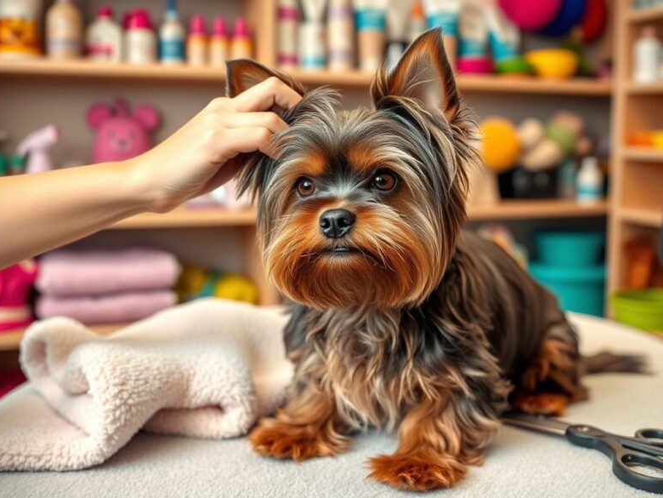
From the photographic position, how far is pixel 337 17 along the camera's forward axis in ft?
9.94

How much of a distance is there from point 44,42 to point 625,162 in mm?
2484

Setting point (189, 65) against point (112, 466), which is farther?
point (189, 65)

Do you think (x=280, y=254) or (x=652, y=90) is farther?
(x=652, y=90)

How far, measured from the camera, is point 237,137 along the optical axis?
3.63 feet

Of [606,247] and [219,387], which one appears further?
[606,247]

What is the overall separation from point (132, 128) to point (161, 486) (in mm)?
2095

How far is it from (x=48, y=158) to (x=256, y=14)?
978mm

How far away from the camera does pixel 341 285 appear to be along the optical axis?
1.10 meters

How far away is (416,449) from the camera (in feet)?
3.68

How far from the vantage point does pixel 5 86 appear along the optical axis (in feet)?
9.70

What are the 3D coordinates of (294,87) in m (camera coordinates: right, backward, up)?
(-0.06, -1.23, 0.27)

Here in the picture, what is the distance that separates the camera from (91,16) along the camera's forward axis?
118 inches

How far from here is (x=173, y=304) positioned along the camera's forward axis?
9.27 feet

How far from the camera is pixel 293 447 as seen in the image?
115 cm

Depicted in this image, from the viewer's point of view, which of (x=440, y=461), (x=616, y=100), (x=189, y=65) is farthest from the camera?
(x=616, y=100)

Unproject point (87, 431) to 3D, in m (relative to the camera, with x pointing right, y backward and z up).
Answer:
(-0.37, -1.16, -0.28)

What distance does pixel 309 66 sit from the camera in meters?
2.99

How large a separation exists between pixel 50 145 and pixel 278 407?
1.93m

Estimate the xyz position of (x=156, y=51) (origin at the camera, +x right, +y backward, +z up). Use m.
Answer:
(-0.68, -2.93, 0.77)

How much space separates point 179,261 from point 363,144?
2.27 m

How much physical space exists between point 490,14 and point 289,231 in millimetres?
2663

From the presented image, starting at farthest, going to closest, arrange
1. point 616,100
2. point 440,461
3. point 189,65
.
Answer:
point 616,100 > point 189,65 > point 440,461
